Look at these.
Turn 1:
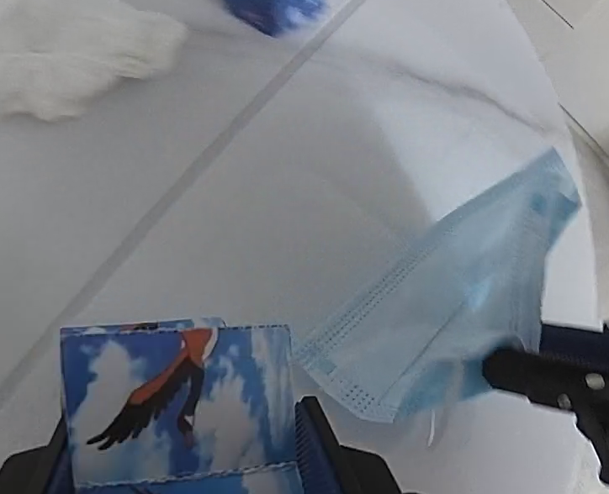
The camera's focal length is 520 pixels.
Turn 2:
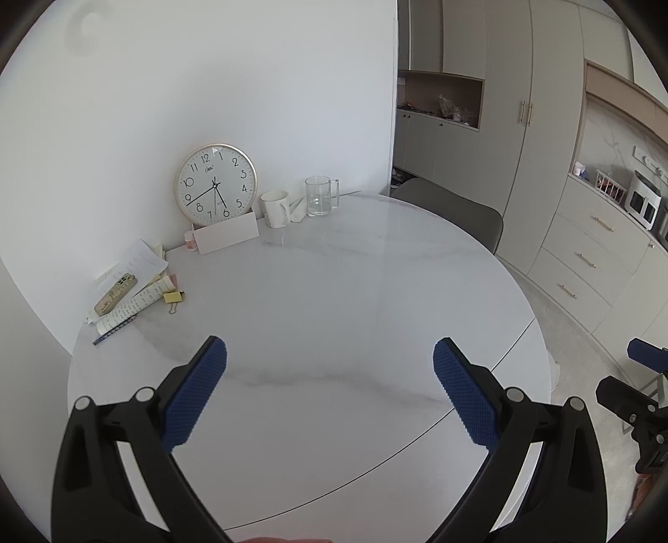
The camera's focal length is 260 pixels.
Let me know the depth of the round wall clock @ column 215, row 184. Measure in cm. approximately 66.7 cm
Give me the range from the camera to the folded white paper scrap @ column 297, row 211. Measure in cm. approximately 81.8 cm
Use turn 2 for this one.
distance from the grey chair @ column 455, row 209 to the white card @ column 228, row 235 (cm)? approximately 75.5 cm
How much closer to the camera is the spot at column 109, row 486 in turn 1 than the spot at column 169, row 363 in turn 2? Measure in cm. 34.4 cm
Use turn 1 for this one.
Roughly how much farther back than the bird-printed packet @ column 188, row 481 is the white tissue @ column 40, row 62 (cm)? approximately 8.9 cm
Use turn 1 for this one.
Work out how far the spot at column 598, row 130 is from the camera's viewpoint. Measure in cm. approximately 188.1 cm
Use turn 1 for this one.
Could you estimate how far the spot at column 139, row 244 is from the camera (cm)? approximately 18.1 cm
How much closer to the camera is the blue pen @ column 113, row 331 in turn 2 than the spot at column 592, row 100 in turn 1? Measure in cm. 133.1 cm
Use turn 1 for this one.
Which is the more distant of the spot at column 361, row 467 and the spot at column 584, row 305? the spot at column 584, row 305
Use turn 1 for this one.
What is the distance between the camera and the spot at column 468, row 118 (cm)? approximately 30.1 cm
